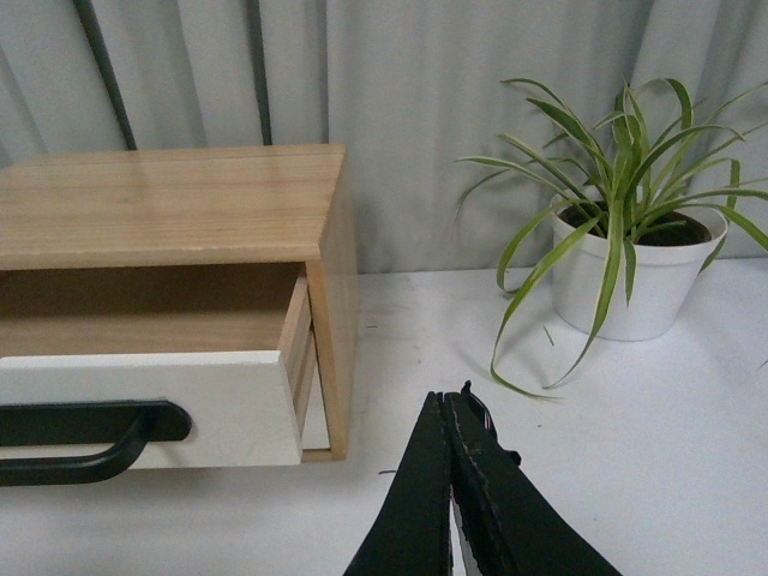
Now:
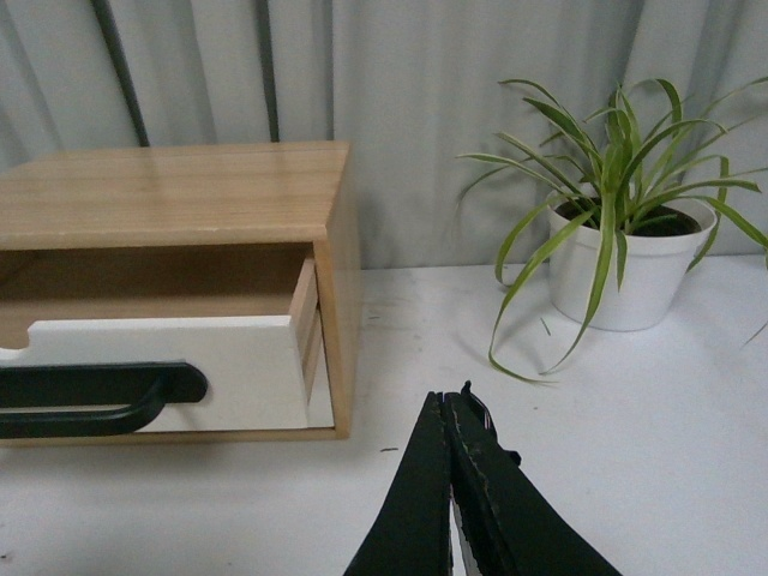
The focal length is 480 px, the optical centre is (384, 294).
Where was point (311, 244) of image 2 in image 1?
[303, 263]
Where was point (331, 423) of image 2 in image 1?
[327, 444]
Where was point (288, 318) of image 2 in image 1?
[277, 354]
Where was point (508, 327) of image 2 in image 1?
[510, 336]
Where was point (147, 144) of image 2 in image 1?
[133, 147]
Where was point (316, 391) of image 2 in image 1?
[310, 414]
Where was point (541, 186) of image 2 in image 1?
[544, 189]
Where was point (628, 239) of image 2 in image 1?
[636, 249]
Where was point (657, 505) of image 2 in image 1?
[668, 533]
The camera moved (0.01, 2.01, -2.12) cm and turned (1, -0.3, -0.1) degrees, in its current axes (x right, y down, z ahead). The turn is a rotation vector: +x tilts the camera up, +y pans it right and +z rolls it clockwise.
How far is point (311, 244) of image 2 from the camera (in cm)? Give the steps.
In image 1: (303, 263)
Lens distortion: small
With the camera's turn undone = (303, 263) rotated by (-1, 0.3, 0.1) degrees = (306, 271)
Shift in y = 271 - 244 = 27 px
Pixels from centre = 271 - 294 = -23 px
Depth = (focal length · move down - pixels from centre · move ahead) / shift = (480 · 2.01 - (-23) · (-2.12)) / 27 = (964.8 - 48.76) / 27 = 916.04 / 27 = 33.9 cm
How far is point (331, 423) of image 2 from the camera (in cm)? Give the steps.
In image 1: (327, 444)
Lens distortion: small
With the camera's turn undone = (327, 444) rotated by (-1, 0.3, 0.1) degrees = (329, 453)
Shift in y = 453 - 423 = 30 px
Pixels from centre = 453 - 294 = 159 px
Depth = (focal length · move down - pixels from centre · move ahead) / shift = (480 · 2.01 - 159 · (-2.12)) / 30 = (964.8 - (-337.08)) / 30 = 1301.88 / 30 = 43.4 cm
